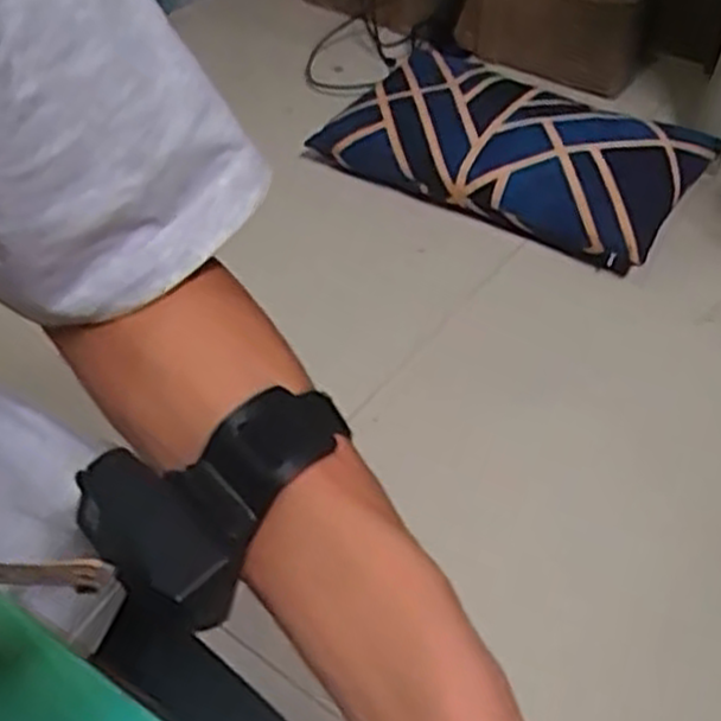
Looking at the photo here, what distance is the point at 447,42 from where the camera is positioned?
1.31 m

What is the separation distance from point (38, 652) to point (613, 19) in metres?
1.13

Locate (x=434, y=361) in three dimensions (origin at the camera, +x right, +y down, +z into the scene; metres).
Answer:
(0.095, 0.000, 1.144)

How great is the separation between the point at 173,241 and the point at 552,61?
102.4 cm

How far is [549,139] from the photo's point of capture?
1034 mm

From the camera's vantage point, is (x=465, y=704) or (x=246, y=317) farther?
(x=246, y=317)

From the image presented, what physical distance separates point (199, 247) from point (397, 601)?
0.15m

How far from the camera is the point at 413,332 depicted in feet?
3.78

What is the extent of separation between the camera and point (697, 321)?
3.255 ft

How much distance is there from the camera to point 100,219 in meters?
0.32

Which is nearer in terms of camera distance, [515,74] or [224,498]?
[224,498]

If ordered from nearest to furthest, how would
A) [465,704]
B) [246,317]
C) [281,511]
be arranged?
[465,704] → [281,511] → [246,317]

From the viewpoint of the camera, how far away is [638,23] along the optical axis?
45.64 inches

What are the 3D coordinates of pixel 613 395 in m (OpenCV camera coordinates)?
(0.295, 0.041, 1.031)

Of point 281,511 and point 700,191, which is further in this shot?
point 700,191

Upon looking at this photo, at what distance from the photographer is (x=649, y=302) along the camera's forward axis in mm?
1022

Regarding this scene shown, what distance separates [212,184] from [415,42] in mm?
1048

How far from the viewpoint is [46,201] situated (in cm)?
30.8

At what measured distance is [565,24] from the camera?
1207 mm

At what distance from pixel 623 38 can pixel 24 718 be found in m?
1.15

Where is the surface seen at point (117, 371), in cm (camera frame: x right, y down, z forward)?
(-9.6, 0.4, 37.1)

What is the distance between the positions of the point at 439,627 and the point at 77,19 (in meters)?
0.23

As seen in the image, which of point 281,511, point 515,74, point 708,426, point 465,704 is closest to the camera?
point 465,704
